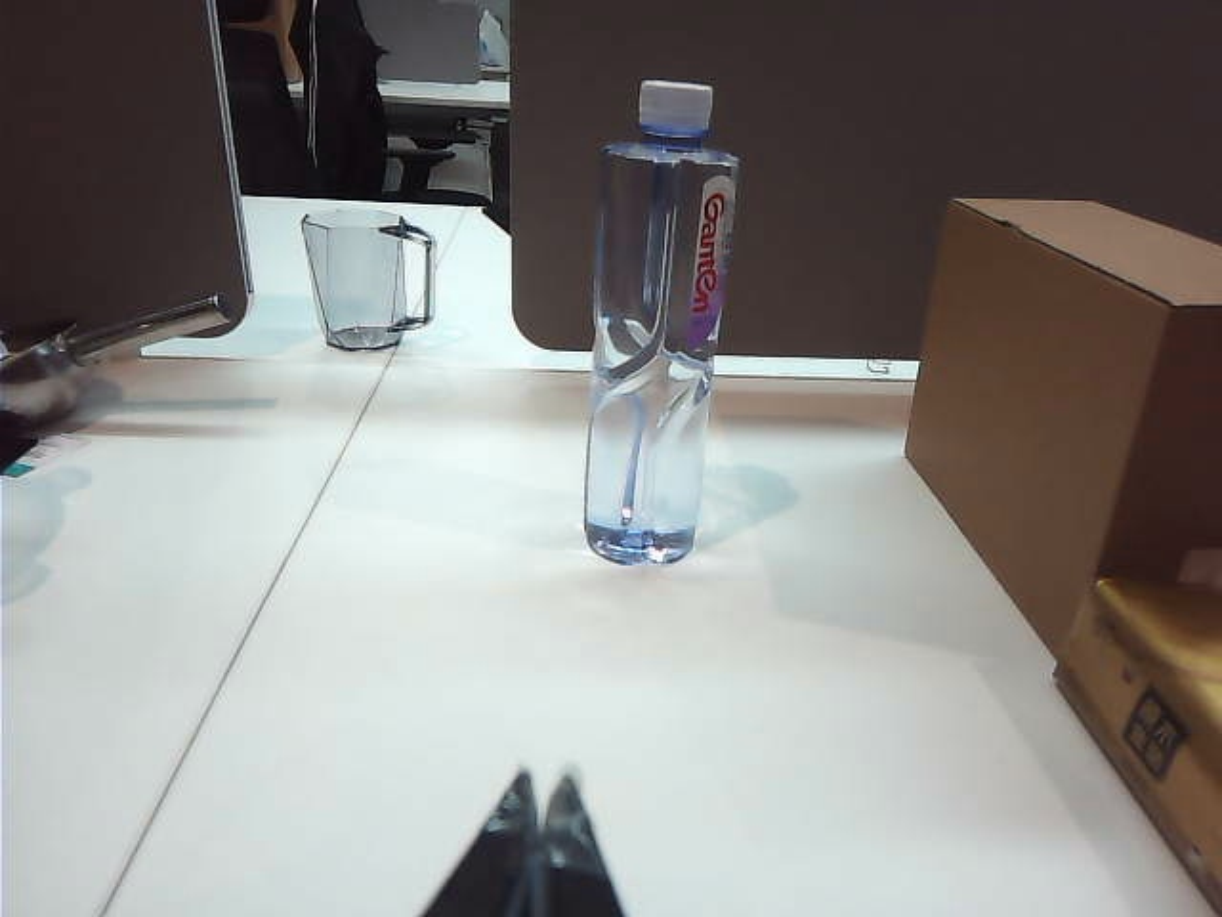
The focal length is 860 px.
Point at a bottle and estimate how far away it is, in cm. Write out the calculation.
Location: (655, 325)
Edges: (646, 562), (674, 83)
Size in pixels = √((674 - 646)² + (562 - 83)²) = 480 px
Real size ≈ 23.5 cm
Depth = focal length · real size / size in pixels = 860 · 23.5 / 480 = 42.1 cm
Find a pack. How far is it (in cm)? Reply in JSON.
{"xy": [1154, 671], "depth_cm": 32.4}
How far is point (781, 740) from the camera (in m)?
0.351
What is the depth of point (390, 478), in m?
0.537
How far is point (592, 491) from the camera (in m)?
0.462
